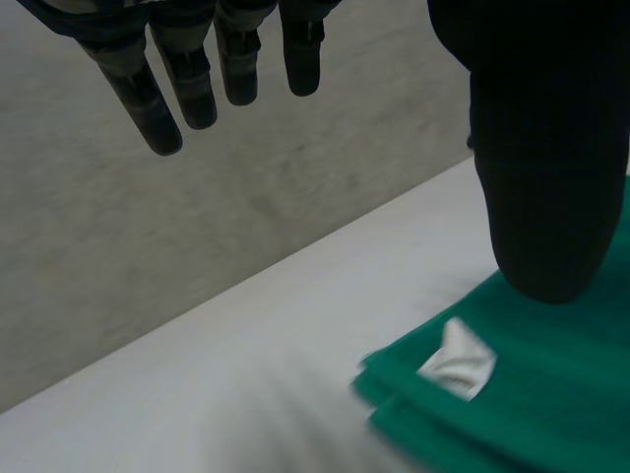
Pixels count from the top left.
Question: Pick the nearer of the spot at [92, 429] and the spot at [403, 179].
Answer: The spot at [92, 429]

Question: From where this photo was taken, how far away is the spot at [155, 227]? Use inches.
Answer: 24.1 inches

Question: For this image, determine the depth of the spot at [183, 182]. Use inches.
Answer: 24.5 inches

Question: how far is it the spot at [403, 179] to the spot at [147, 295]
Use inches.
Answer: 20.6 inches

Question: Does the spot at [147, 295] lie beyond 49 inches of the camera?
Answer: No

